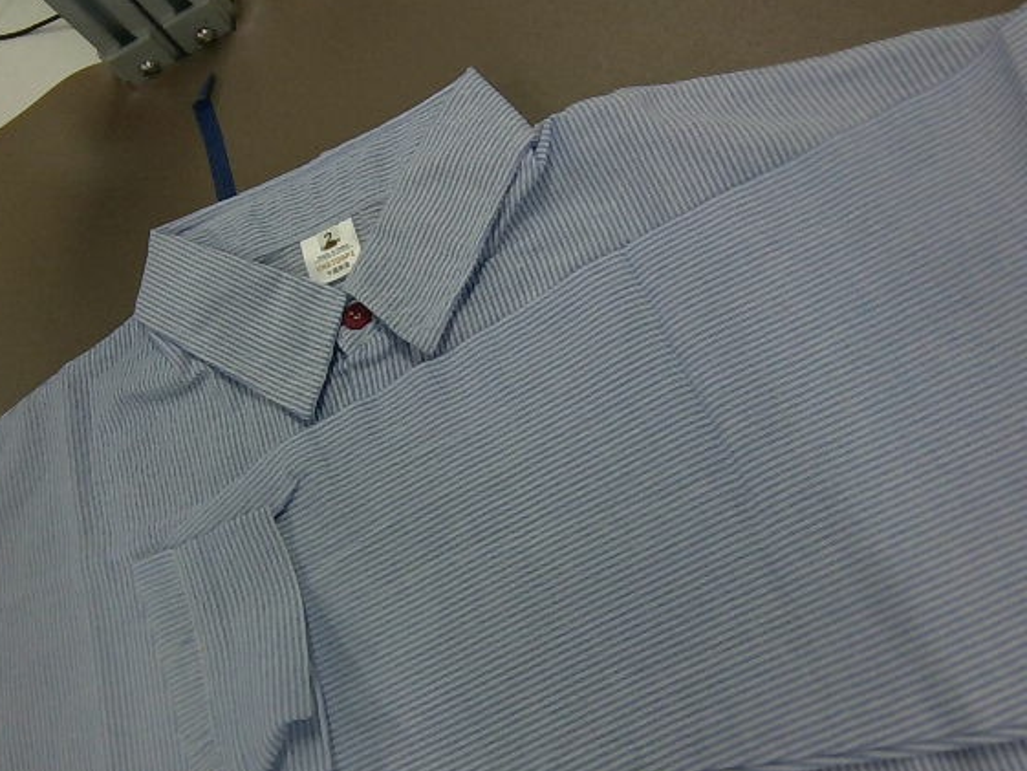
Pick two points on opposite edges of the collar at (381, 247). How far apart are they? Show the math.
Physical size ≈ 15.7 cm
Edges: (186, 347), (512, 181)
Apparent size = √((512 − 186)² + (347 − 181)²) = 366 px
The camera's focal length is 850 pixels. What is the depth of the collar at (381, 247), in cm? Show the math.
Distance = focal length × physical size / apparent size = 850 × 15.7 / 366 = 36.5 cm
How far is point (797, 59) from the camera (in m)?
0.319
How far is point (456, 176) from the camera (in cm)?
34.3
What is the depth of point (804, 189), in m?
0.301
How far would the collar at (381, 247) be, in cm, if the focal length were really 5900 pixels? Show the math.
Distance = focal length × physical size / apparent size = 5900 × 15.7 / 366 = 253.1 cm
